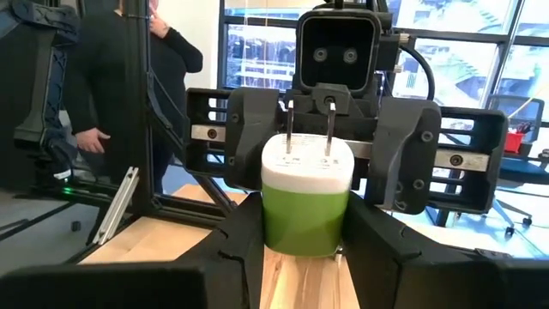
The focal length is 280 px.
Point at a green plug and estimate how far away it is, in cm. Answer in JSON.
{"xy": [304, 198], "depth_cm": 8.7}
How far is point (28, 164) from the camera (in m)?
0.60
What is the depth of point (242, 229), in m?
0.07
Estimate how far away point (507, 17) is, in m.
2.85
